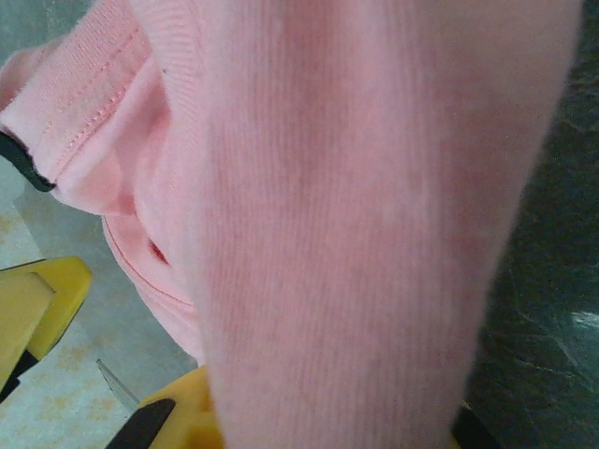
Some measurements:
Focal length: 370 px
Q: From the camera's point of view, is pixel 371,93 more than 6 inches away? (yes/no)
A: No
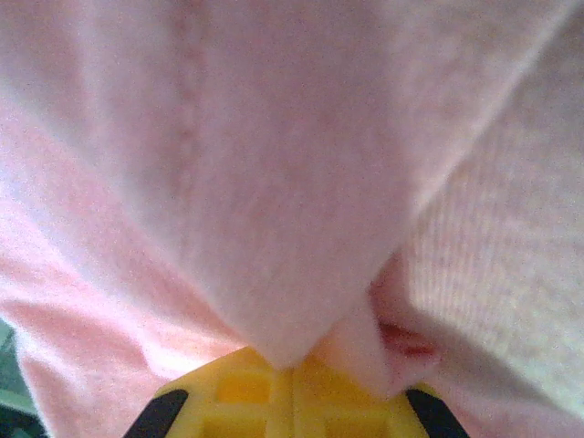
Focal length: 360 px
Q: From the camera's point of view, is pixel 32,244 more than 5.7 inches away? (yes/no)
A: No
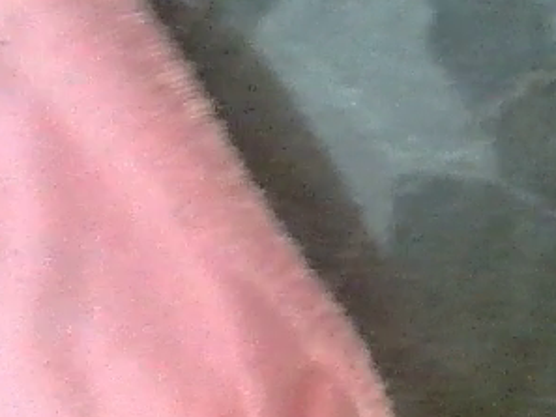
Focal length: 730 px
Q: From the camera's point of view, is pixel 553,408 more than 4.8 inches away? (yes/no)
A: No
